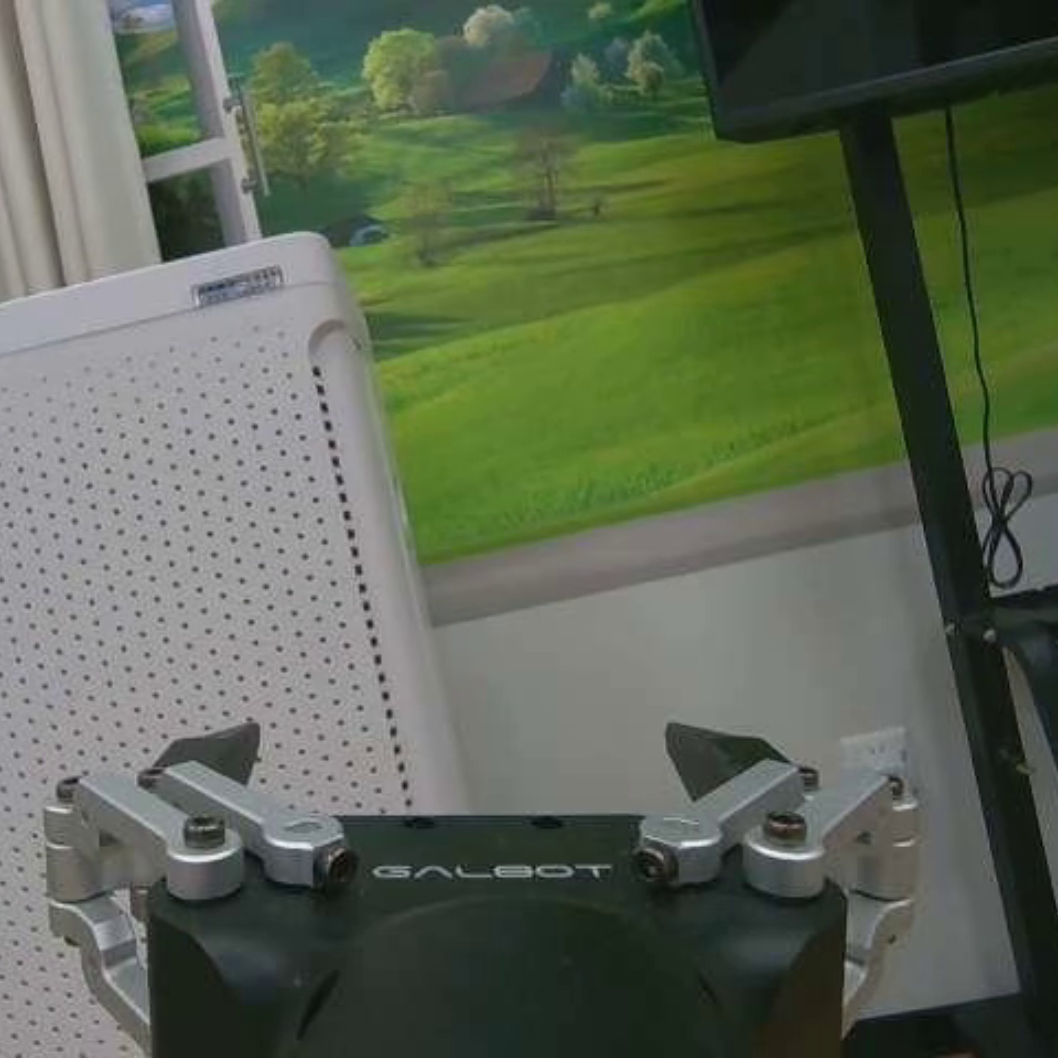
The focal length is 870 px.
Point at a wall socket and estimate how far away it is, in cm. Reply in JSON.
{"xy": [880, 750], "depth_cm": 112.3}
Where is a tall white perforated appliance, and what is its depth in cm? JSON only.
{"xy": [42, 538], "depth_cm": 66.4}
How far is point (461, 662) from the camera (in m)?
1.169
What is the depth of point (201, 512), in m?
0.656
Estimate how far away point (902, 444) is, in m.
1.119
